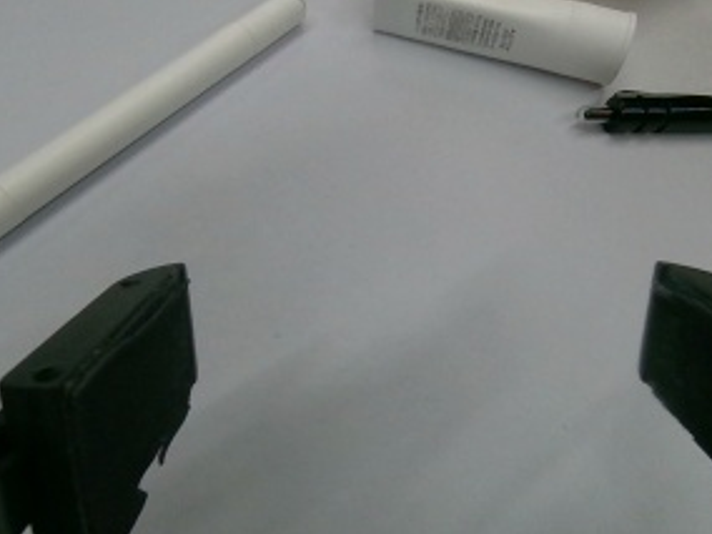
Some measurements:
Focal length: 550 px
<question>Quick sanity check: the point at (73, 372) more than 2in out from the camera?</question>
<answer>yes</answer>
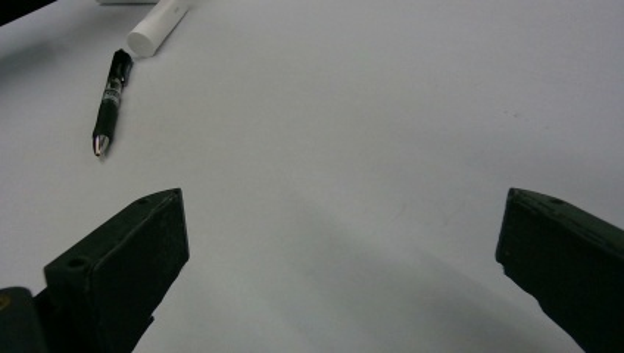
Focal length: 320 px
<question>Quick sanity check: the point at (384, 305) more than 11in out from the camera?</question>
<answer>no</answer>
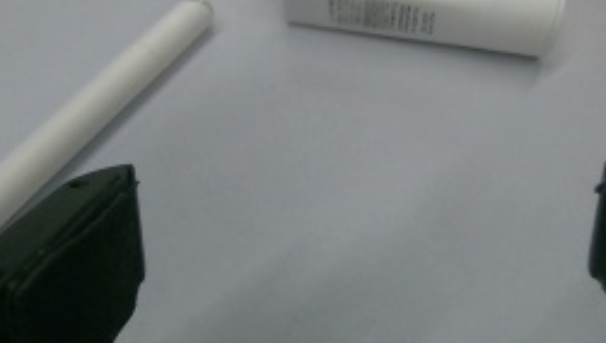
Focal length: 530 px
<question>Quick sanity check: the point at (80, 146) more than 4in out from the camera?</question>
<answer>yes</answer>
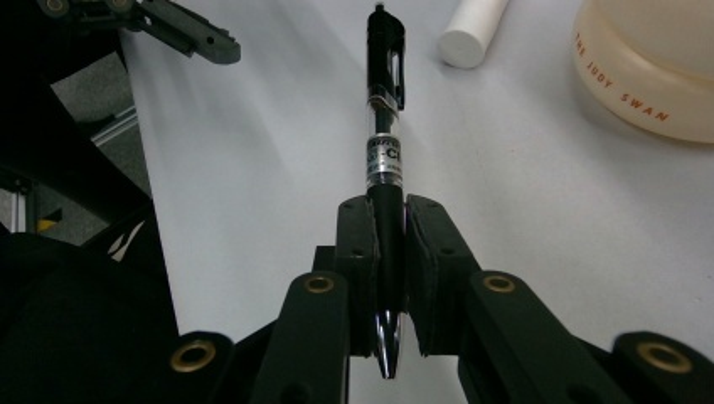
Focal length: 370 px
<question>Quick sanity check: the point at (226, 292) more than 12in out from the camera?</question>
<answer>no</answer>
